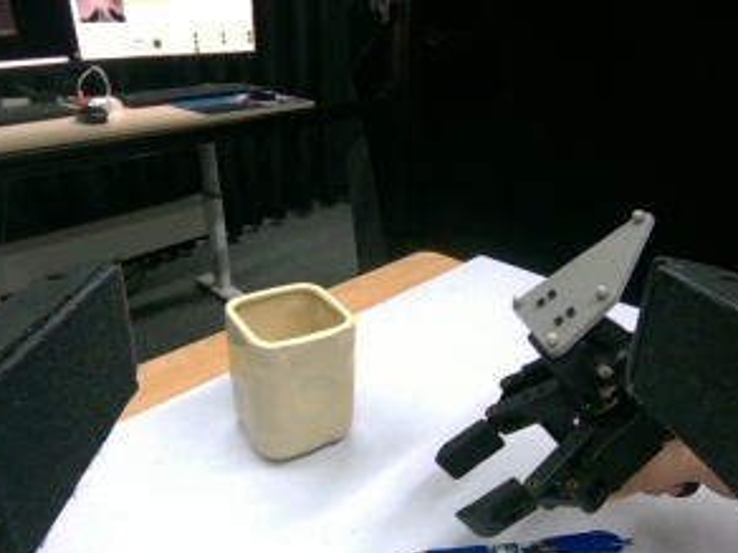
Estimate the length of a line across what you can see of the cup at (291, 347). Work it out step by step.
Physical size ≈ 12.9 cm
Opposite edges: (285, 287), (303, 452)
Size in pixels = √((303 − 285)² + (452 − 287)²) = 166 px
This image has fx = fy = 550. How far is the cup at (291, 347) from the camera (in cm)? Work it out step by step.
Depth = focal length × physical size ÷ size in pixels = 550 × 12.9 ÷ 166 = 42.7 cm
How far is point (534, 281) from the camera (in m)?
0.69
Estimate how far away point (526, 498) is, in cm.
29.3
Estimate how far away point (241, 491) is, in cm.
39.4
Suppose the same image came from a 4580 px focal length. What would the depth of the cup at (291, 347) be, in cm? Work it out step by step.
Depth = focal length × physical size ÷ size in pixels = 4580 × 12.9 ÷ 166 = 355.9 cm
